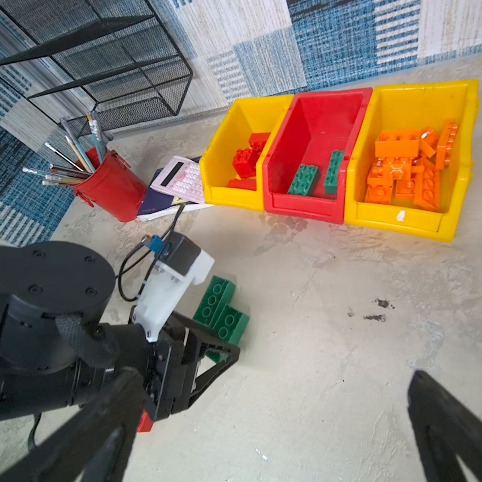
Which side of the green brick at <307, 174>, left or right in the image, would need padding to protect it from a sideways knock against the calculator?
Left
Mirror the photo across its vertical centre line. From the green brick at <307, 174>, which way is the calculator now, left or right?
Right
